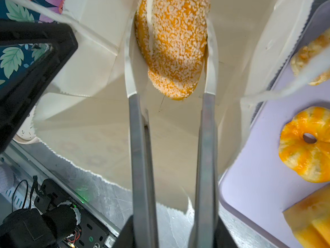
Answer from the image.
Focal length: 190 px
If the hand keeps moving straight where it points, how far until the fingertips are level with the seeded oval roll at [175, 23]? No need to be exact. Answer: 9 cm
